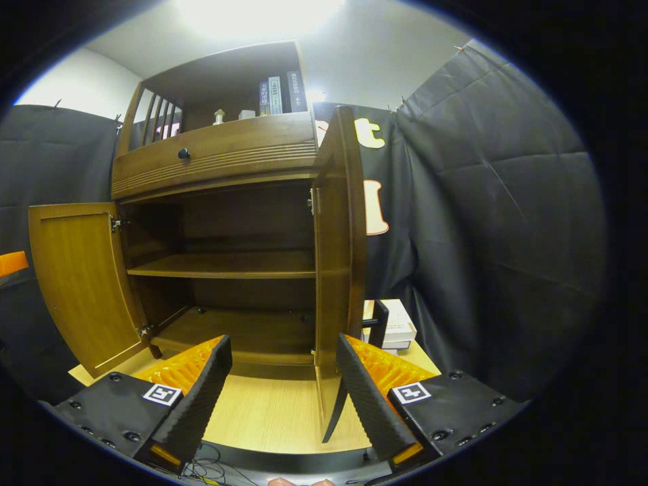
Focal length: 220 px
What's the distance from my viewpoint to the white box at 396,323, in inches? 25.0 inches
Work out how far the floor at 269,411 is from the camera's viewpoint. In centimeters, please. 36.3 centimeters
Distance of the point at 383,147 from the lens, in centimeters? 115.9 centimeters
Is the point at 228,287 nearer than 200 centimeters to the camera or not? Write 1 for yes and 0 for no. 1
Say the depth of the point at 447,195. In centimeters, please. 90.6 centimeters
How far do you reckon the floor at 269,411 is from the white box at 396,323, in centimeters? 47.9 centimeters
